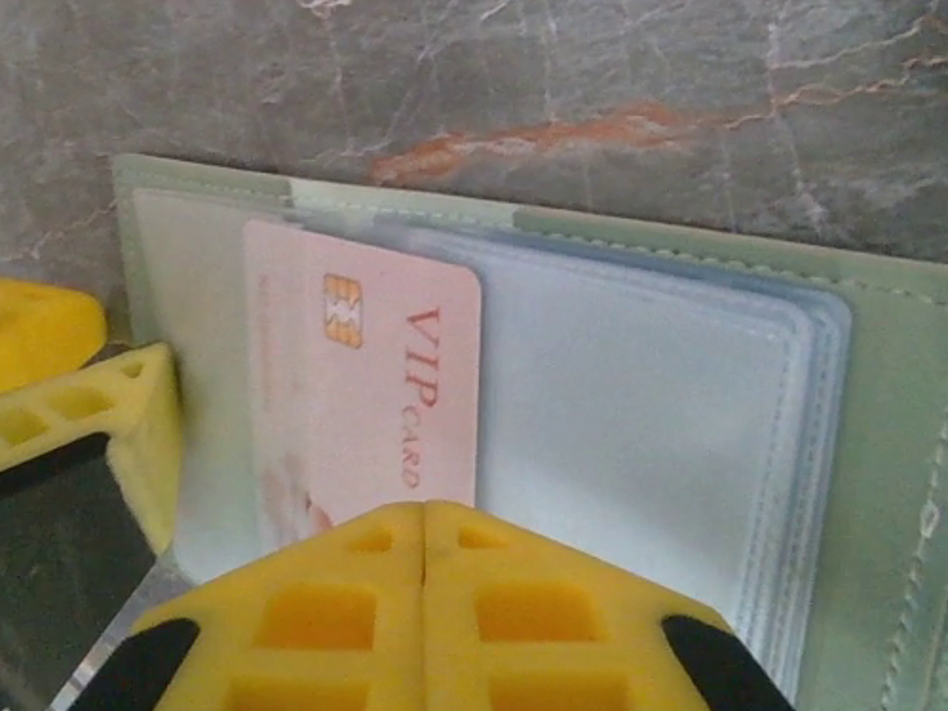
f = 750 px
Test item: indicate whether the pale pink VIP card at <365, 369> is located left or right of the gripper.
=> left
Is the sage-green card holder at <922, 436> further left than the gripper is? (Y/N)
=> N
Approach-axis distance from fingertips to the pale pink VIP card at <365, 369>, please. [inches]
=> 1.5 inches
